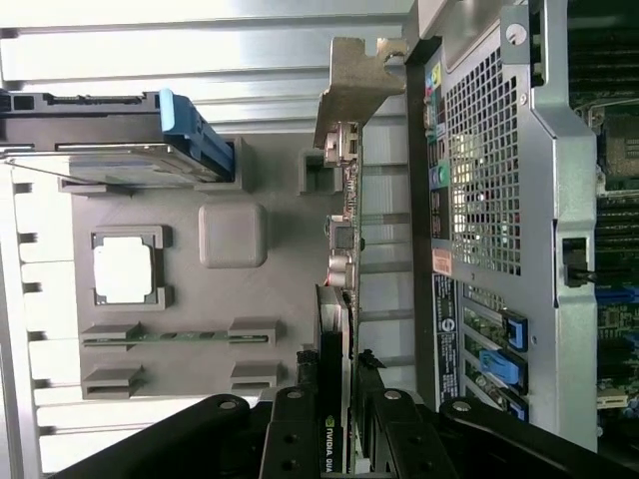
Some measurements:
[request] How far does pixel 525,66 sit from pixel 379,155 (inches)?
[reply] I get 6.1 inches.
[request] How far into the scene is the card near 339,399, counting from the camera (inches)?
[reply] Around 5.3 inches.
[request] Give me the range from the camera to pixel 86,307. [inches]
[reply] Its depth is about 12.2 inches.
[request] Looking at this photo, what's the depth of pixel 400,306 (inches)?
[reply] About 12.8 inches.
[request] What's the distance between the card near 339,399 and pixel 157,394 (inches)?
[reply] ~9.3 inches
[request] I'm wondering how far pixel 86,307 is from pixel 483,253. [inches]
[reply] approx 11.6 inches
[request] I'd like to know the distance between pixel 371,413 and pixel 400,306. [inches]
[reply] 9.0 inches or so.
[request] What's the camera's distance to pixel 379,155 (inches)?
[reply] Maybe 12.6 inches.
